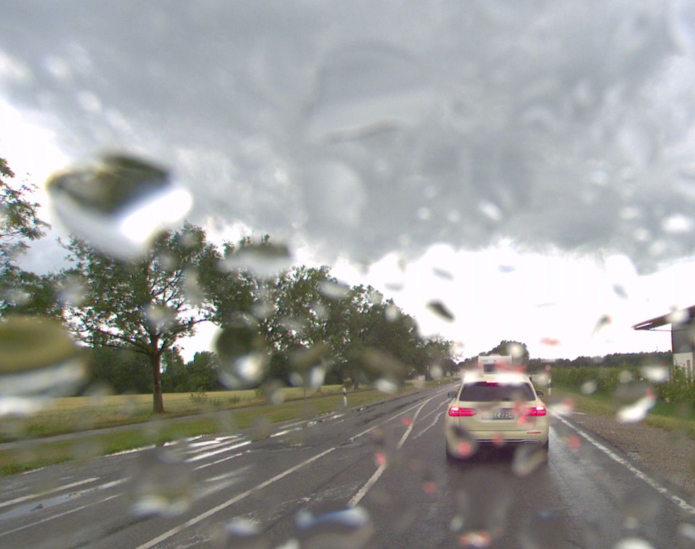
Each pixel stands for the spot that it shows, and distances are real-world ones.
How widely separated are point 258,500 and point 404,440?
550 cm

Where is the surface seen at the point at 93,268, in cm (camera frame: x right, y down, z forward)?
(-1136, 4, 3024)

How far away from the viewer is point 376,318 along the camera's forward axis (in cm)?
6623

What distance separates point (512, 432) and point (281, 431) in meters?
10.2

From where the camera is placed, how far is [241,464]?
34.4 feet

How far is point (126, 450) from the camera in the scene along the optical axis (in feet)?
54.2

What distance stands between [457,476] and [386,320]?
60257 mm

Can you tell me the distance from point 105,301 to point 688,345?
60.1 metres

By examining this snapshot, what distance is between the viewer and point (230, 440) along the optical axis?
50.8 feet

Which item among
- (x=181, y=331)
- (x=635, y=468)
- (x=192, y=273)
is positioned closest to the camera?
(x=635, y=468)

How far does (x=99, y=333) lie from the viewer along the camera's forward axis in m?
31.7

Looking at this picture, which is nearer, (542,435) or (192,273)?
(542,435)

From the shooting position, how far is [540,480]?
699cm

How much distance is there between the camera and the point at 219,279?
3033cm

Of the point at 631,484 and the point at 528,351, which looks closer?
the point at 631,484

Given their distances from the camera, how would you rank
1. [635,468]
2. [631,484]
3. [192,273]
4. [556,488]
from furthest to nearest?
1. [192,273]
2. [556,488]
3. [635,468]
4. [631,484]

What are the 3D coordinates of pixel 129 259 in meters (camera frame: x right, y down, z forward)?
(-10.59, -0.45, 32.54)

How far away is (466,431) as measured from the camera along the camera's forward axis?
860 cm

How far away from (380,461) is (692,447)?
21.0 feet

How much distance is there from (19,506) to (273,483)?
3.33 metres

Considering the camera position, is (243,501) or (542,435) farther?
(542,435)

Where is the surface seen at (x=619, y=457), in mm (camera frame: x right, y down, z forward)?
(4532, 2964, 8313)

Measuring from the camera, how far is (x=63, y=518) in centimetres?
714
